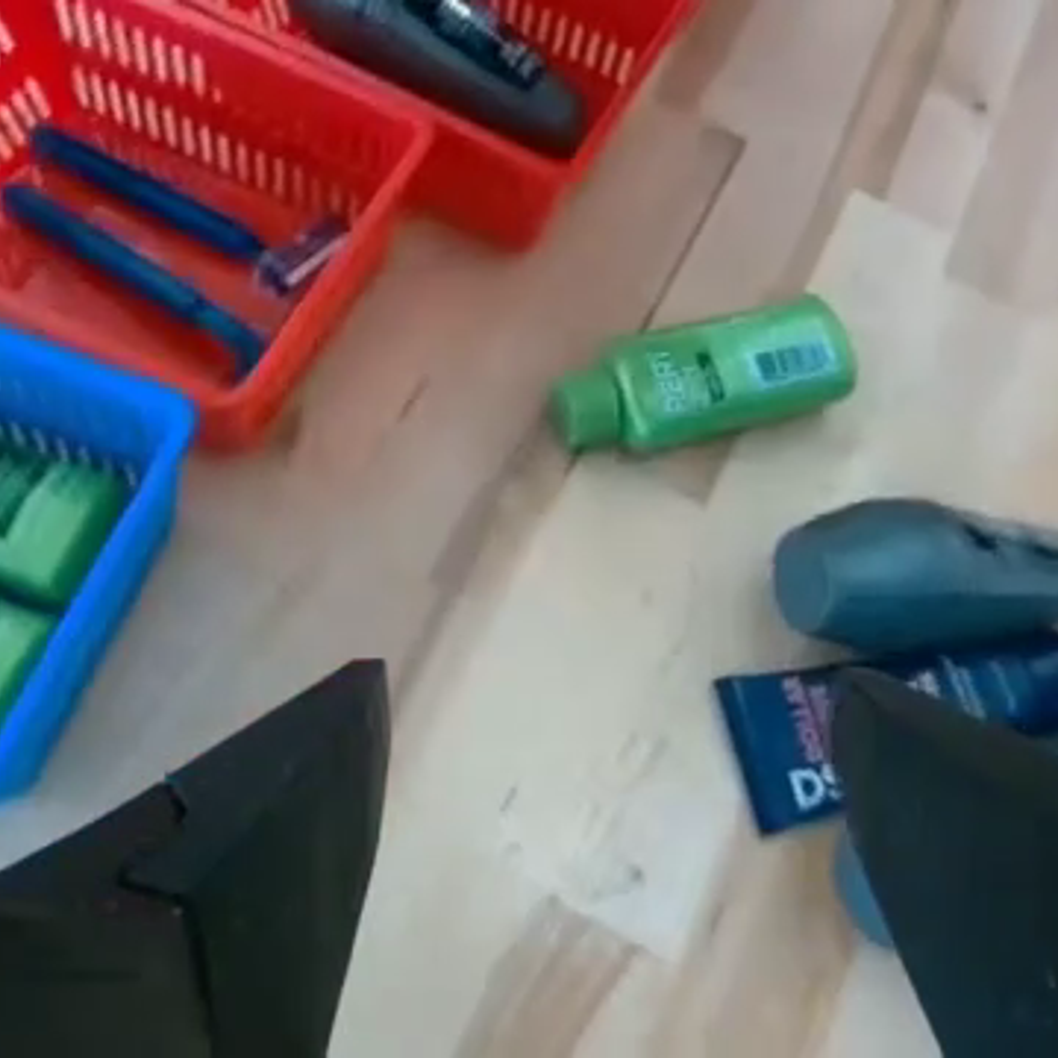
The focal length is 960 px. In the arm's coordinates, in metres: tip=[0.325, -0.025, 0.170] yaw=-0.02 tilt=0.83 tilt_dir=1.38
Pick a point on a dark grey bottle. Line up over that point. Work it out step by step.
Dark grey bottle: pixel (906, 574)
Going straight down, the gripper lands at: (455, 878)
Offset right in the picture ≈ 0.115 m
Offset up in the picture ≈ 0.074 m
Picture right, in the arm's axes = (cos(yaw), sin(yaw)) = (cos(-0.02), sin(-0.02)) = (1.000, -0.020)
Picture up, in the arm's axes = (-sin(yaw), cos(yaw)) = (0.020, 1.000)
Move = offset right × picture right + offset up × picture up = 0.115 × (1.000, -0.020) + 0.074 × (0.020, 1.000) = (0.116, 0.072) m
Target = tip + move = (0.325, -0.025) + (0.116, 0.072) = (0.441, 0.047) m
Length of the move = √(0.116² + 0.072²) = 0.137 m
Lined up before the move (within 0.02 m)? 0.137 ≥ 0.02, so no
